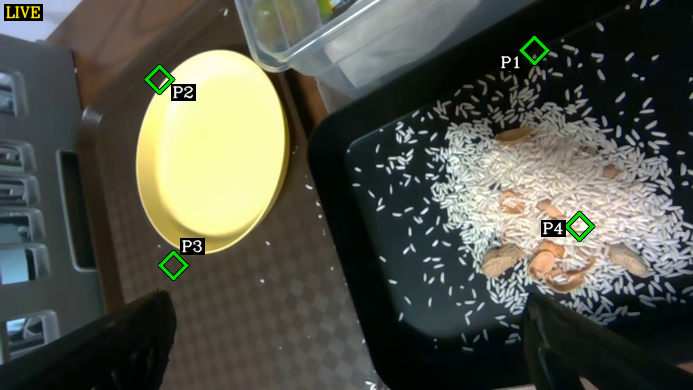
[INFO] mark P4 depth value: 20 cm.
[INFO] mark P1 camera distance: 22 cm.
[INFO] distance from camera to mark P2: 38 cm.
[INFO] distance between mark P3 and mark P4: 35 cm.
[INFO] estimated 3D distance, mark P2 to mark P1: 36 cm.
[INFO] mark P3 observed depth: 35 cm.
